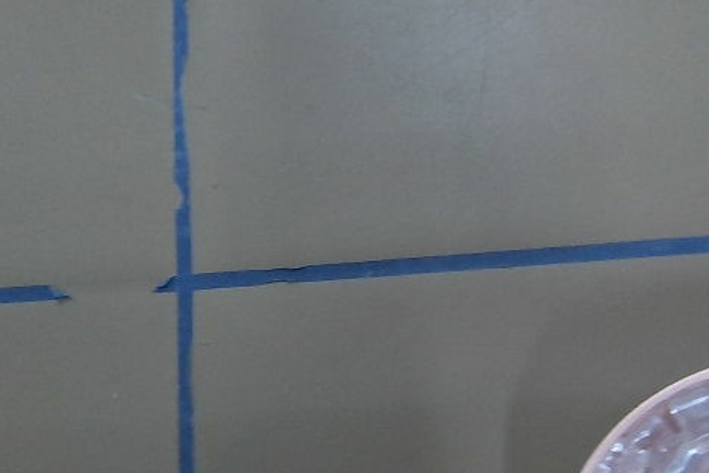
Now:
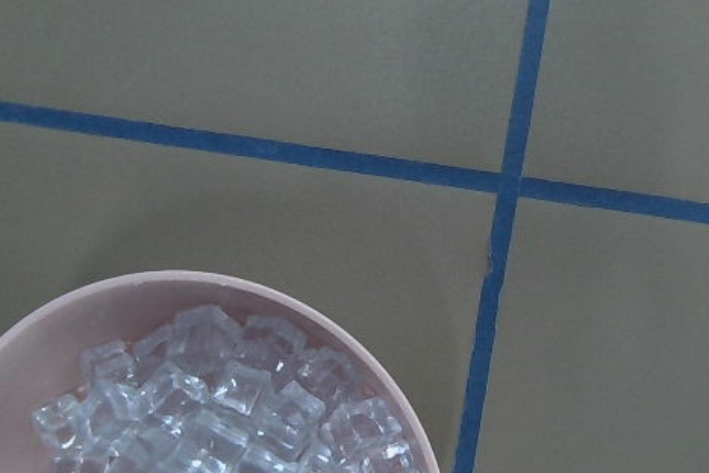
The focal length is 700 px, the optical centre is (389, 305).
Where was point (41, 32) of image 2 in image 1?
[444, 192]
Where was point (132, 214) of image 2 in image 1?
[559, 328]
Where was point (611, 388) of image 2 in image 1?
out of view
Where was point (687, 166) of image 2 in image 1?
out of view
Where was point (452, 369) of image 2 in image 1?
out of view
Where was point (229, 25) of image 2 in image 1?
[606, 151]
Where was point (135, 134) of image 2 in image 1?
[545, 259]
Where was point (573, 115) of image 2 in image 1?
out of view
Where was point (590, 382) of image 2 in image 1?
out of view
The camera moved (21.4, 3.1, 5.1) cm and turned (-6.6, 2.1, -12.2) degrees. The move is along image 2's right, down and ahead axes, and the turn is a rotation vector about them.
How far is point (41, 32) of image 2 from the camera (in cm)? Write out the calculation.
Same point in image 1: (444, 192)
Lens distortion: small
Corrected for the turn = (444, 192) rotated by (6.6, -2.1, 12.2) degrees = (451, 120)
Shift in x = 451 − 41 = 410 px
Pixels from centre = 451 − 389 = 62 px
Depth = (focal length × move right − pixels from centre × move ahead) ÷ shift = (700 × 21.4 − 62 × 5.1) ÷ 410 = (14980 − 316.2) ÷ 410 = 14663.8 ÷ 410 = 35.8 cm
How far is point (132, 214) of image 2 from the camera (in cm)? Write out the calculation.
Same point in image 1: (559, 328)
Lens distortion: small
Corrected for the turn = (559, 328) rotated by (6.6, -2.1, 12.2) degrees = (532, 280)
Shift in x = 532 − 132 = 400 px
Pixels from centre = 532 − 389 = 143 px
Depth = (focal length × move right − pixels from centre × move ahead) ÷ shift = (700 × 21.4 − 143 × 5.1) ÷ 400 = (14980 − 729.3) ÷ 400 = 14250.7 ÷ 400 = 35.6 cm
